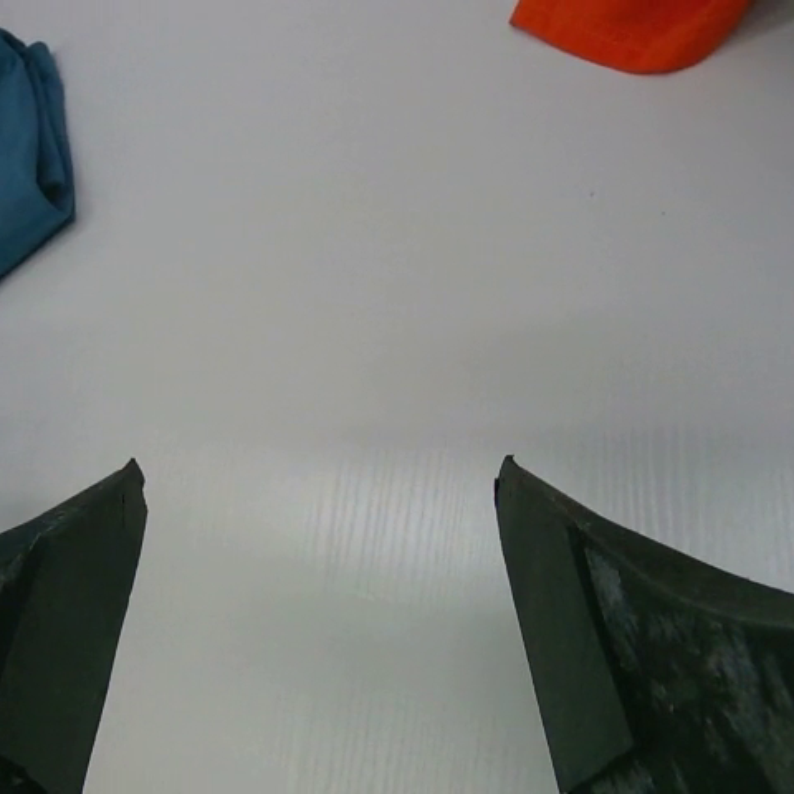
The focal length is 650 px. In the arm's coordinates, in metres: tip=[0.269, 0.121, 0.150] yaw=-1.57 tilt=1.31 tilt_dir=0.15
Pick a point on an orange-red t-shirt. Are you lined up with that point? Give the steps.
Orange-red t-shirt: pixel (631, 30)
Where the gripper would land, going straight down: (489, 564)
Offset right in the picture ≈ 0.094 m
Offset up in the picture ≈ 0.229 m
Picture right, in the arm's axes = (cos(yaw), sin(yaw)) = (cos(-1.57), sin(-1.57)) = (0.001, -1.000)
Picture up, in the arm's axes = (-sin(yaw), cos(yaw)) = (1.000, 0.001)
Move = offset right × picture right + offset up × picture up = 0.094 × (0.001, -1.000) + 0.229 × (1.000, 0.001) = (0.229, -0.094) m
Target = tip + move = (0.269, 0.121) + (0.229, -0.094) = (0.498, 0.027) m
Distance to move = √(0.229² + (-0.094)²) = 0.248 m
Lined up (within 0.02 m)? 0.248 ≥ 0.02, so no
